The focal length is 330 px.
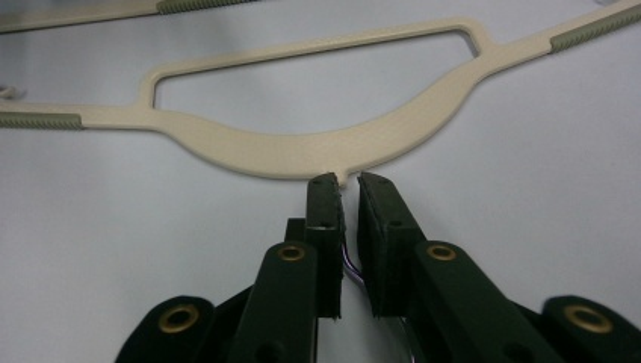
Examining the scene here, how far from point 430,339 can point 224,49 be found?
150 mm

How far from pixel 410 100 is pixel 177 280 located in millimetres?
107

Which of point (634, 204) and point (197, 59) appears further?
point (197, 59)

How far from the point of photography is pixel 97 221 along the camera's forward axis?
12.1 centimetres

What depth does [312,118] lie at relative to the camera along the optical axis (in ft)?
0.441

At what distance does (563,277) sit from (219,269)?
0.101 metres

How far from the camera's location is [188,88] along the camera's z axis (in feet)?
0.487

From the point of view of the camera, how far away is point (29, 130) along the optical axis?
144 mm

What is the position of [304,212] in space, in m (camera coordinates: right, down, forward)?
(-0.005, 0.009, 0.099)

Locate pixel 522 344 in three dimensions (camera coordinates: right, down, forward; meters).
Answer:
(0.029, 0.023, 0.047)

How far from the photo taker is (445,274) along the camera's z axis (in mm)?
61

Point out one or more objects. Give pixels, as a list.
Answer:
- wire (345, 265)

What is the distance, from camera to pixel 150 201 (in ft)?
0.405

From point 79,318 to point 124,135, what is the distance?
7.2 cm

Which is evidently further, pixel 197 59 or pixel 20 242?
pixel 197 59

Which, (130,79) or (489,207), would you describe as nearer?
(489,207)

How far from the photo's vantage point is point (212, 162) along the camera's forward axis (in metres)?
0.128

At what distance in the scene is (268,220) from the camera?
3.87 inches
